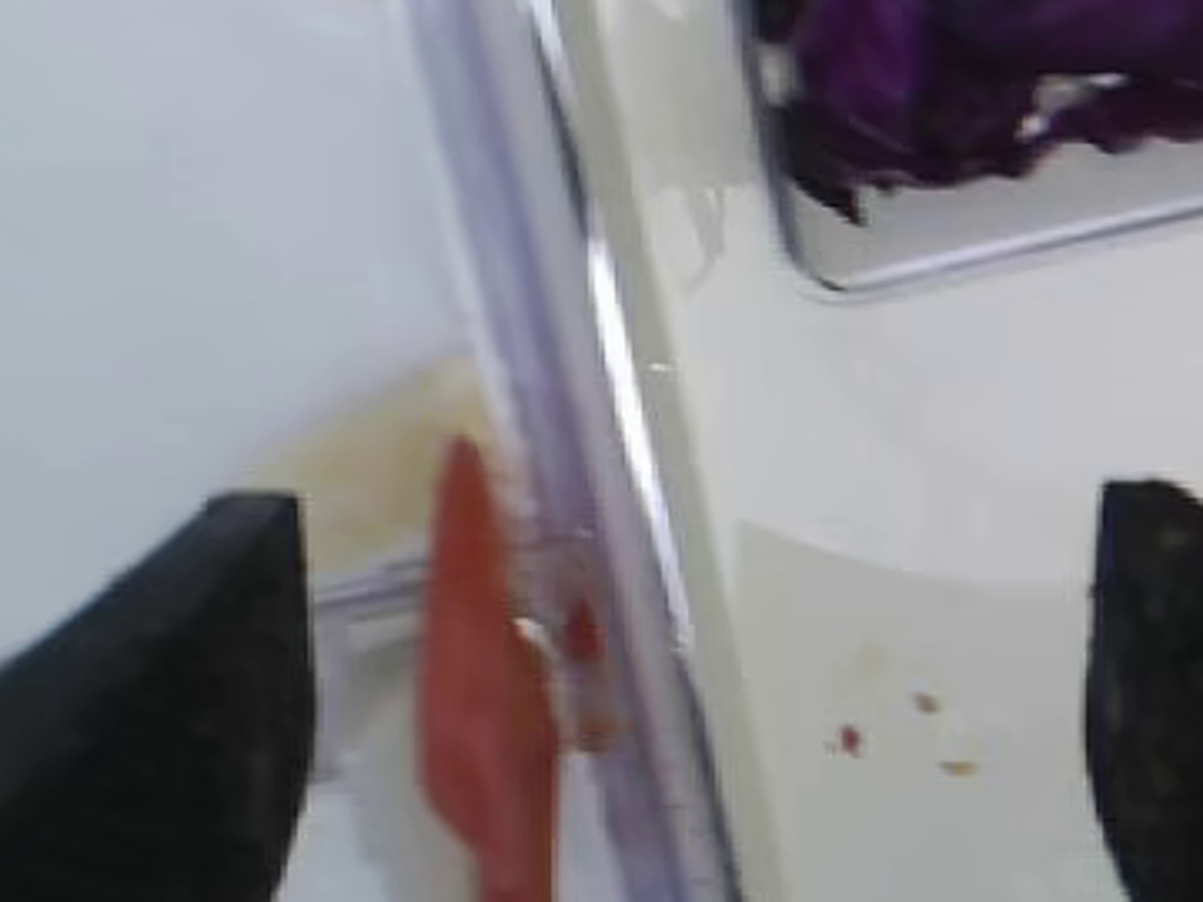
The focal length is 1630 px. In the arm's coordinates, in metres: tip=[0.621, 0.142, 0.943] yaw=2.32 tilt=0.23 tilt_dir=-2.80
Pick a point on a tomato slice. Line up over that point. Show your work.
Tomato slice: at (492, 739)
Spot straight below the gripper: (604, 244)
Error right in the image ≈ -0.019 m
Error up in the image ≈ -0.064 m
Image right, in the arm's axes = (cos(yaw), sin(yaw)) = (cos(2.32), sin(2.32)) = (-0.681, 0.732)
Image up, in the arm's axes = (-sin(yaw), cos(yaw)) = (-0.732, -0.681)
Move = error right × image right + error up × image up = -0.019 × (-0.681, 0.732) + (-0.064) × (-0.732, -0.681) = (0.060, 0.030) m
Target = tip + move = (0.621, 0.142) + (0.060, 0.030) = (0.681, 0.172) m
Distance to move = √(0.060² + 0.030²) = 0.067 m
Already lined up (within 0.02 m)? 0.067 ≥ 0.02, so no
